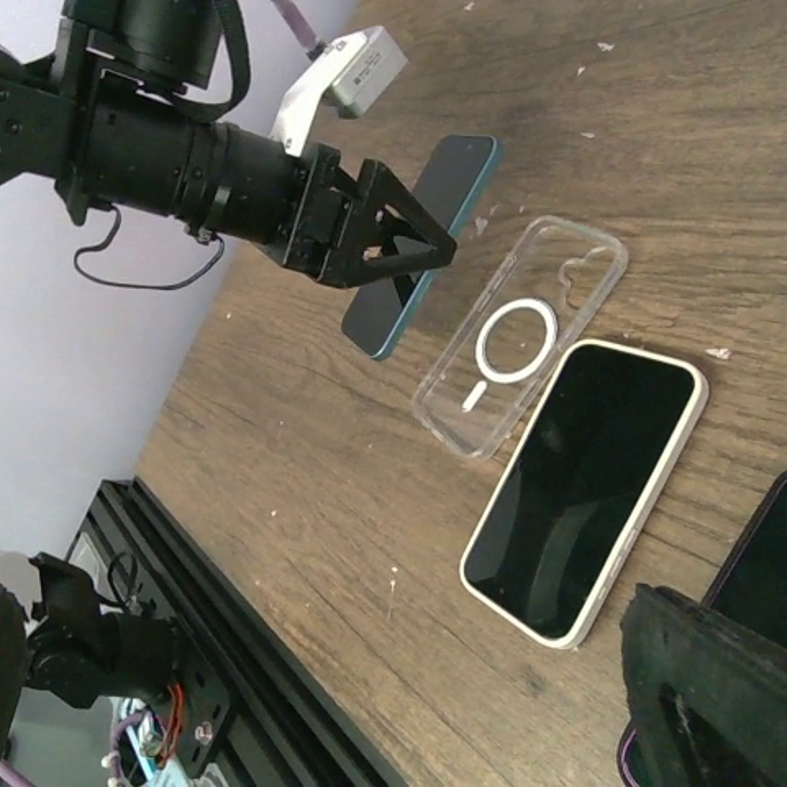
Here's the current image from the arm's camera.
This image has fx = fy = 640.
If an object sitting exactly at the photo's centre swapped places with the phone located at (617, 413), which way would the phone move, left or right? Left.
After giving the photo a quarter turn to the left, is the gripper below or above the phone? Below.
